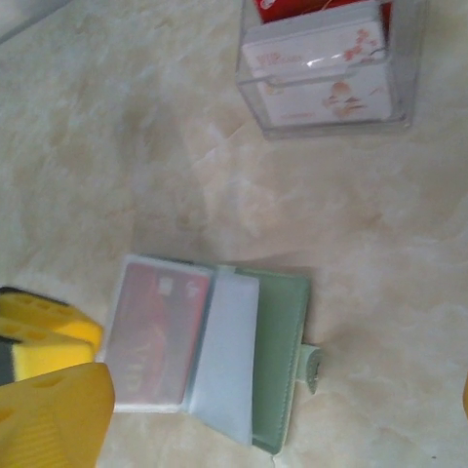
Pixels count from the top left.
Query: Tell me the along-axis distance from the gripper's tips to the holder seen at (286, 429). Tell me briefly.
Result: About 8.2 cm along the axis.
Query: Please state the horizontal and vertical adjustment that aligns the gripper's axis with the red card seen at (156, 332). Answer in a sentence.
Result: It's 8.1 cm left and 8.3 cm down in the gripper's frame.
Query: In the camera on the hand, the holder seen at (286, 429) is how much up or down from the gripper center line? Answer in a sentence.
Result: Shift 12.4 cm down to line up.
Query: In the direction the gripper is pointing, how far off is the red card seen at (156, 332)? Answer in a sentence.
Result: That'd be 11.9 cm.
